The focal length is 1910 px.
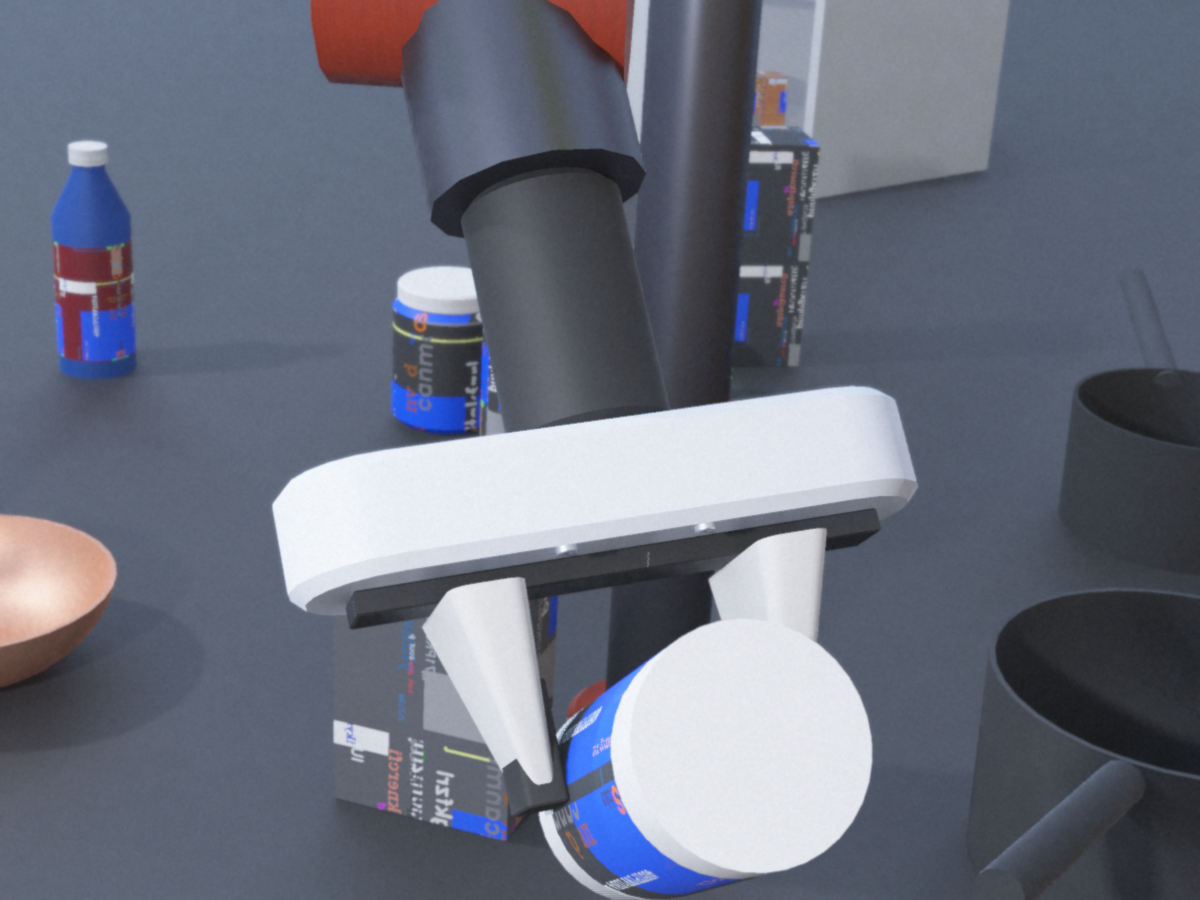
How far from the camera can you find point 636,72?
225.1 centimetres

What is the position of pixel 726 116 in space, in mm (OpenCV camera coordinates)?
(61, -161, 924)

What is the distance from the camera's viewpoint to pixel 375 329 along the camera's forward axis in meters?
1.74

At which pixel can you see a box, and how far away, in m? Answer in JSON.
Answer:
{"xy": [775, 246], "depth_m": 1.659}

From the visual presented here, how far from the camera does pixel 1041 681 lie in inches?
41.60

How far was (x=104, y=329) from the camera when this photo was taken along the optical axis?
1.57 metres

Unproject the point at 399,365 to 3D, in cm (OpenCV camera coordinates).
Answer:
(-15.8, -6.7, 150.6)

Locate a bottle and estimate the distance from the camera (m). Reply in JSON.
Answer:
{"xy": [711, 765], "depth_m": 0.382}

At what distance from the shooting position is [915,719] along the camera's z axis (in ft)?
3.74

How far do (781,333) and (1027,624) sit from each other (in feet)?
2.27

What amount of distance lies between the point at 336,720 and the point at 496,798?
95 mm

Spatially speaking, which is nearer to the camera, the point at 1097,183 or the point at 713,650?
the point at 713,650

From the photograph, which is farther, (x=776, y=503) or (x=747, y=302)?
(x=747, y=302)

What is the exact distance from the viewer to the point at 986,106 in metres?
2.39

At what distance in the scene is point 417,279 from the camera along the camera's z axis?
4.942 feet

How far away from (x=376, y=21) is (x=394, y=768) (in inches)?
23.66

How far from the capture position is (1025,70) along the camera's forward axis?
3085 millimetres

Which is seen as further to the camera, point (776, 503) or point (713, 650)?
point (776, 503)

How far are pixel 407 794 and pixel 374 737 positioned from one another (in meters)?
0.04
